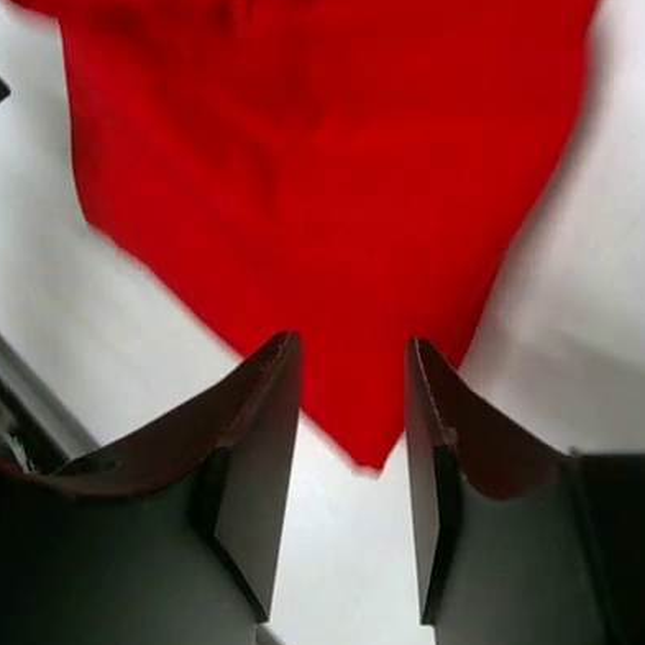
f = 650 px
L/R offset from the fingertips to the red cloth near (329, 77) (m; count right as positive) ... -0.012
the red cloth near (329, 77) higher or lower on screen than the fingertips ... higher
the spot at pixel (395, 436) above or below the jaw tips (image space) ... below
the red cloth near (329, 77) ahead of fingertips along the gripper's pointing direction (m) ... 0.123
